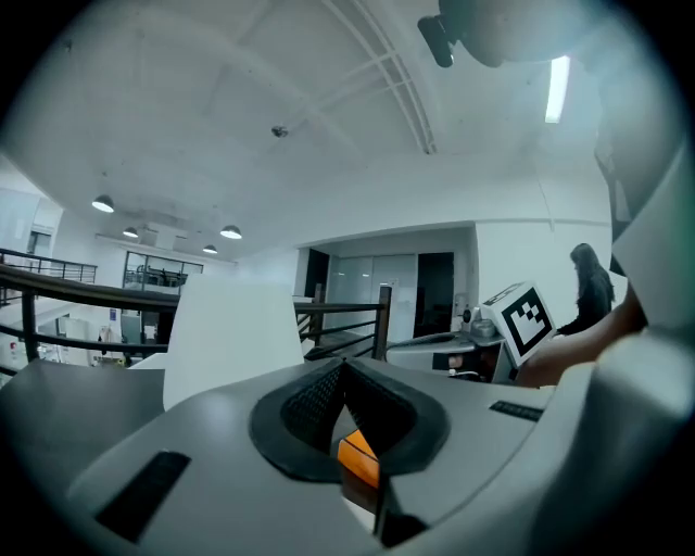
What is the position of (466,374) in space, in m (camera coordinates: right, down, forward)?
(0.129, 0.101, 0.136)

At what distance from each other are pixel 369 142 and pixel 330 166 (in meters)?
0.970

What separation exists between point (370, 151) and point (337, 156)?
2.103 ft

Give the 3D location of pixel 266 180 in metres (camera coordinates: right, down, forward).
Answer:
(-1.850, -2.339, 3.322)

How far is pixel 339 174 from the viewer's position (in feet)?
10.378

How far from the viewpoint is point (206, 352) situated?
0.441 feet

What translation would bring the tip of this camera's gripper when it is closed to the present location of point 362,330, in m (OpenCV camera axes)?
(0.492, 1.438, 4.524)

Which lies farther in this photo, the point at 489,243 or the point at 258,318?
the point at 489,243

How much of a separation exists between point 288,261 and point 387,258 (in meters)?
2.736

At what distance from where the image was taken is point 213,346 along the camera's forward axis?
14.1 cm

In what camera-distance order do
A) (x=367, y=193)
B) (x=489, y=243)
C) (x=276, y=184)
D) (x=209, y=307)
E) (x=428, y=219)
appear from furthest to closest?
(x=276, y=184) → (x=367, y=193) → (x=428, y=219) → (x=489, y=243) → (x=209, y=307)

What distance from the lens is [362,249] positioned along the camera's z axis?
475.8cm

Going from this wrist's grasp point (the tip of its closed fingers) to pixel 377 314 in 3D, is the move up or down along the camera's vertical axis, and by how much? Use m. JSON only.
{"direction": "down", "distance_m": 0.431}

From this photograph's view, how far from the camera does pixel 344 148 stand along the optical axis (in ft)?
7.817

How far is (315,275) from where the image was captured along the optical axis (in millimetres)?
4802

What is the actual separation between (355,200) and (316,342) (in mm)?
2918

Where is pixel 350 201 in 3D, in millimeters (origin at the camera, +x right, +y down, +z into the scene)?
(99, -1474, 2915)

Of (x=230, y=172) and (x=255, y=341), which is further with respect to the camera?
(x=230, y=172)

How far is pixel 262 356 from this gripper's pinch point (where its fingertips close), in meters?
0.142

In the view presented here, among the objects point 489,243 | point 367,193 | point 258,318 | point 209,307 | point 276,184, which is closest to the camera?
point 209,307

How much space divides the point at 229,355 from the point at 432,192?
2.761 meters

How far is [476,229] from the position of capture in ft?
5.758

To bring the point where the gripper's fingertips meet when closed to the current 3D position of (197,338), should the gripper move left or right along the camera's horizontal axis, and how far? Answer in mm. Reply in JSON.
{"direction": "left", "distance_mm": 167}

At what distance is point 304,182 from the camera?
348.9 cm

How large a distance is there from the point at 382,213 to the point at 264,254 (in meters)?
4.062

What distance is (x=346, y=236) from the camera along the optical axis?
2933mm

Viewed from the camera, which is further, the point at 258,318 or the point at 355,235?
the point at 355,235
